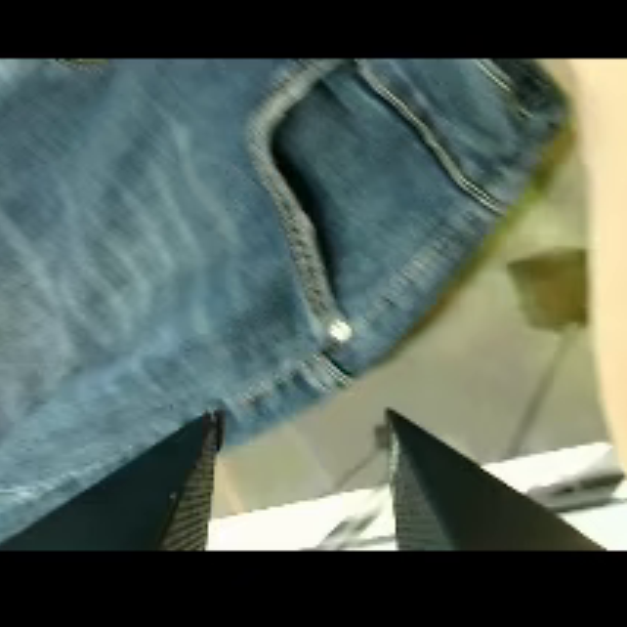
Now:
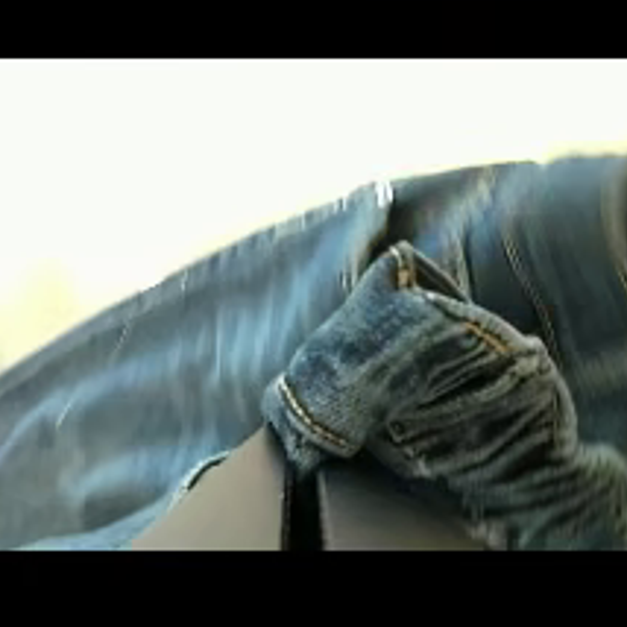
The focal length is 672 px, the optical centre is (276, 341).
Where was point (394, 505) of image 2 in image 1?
on the gripper
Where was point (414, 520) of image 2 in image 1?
on the gripper
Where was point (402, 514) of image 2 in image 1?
on the gripper
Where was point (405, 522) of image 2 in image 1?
on the gripper
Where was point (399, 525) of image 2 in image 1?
on the gripper
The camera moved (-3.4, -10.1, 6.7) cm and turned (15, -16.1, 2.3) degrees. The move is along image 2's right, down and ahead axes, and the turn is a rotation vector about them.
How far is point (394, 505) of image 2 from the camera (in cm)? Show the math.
Same point in image 1: it moves with the camera, so can't triangulate
Depth ≈ 11.3 cm
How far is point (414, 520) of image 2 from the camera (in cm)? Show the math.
Same point in image 1: it moves with the camera, so can't triangulate
Depth ≈ 10.9 cm
